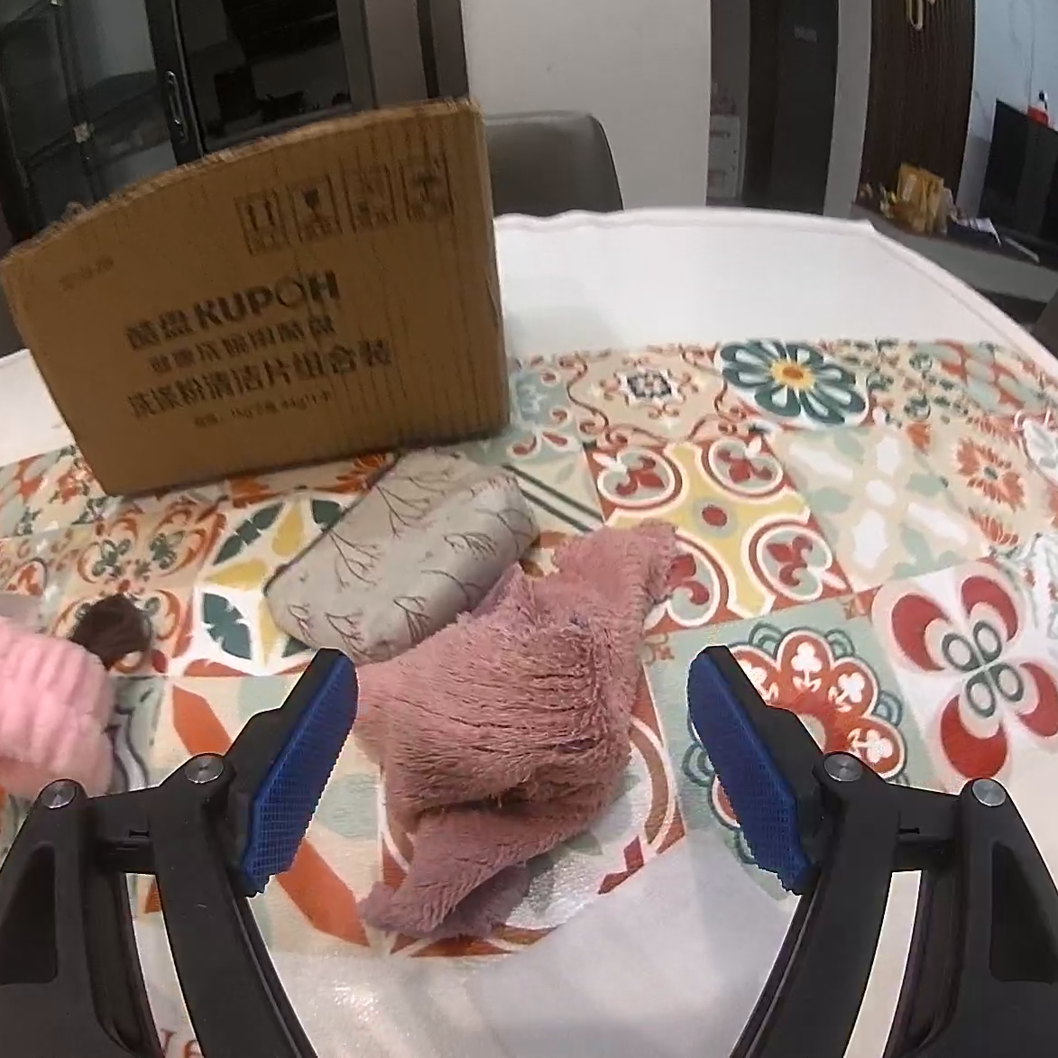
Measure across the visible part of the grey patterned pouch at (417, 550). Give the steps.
True size ≈ 9.4 cm
Opposite edges: (312, 647), (505, 470)
Apparent size = √((505 - 312)² + (647 - 470)²) = 262 px
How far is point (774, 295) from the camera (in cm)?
37.6
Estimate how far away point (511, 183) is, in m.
0.55
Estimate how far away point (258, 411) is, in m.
0.23
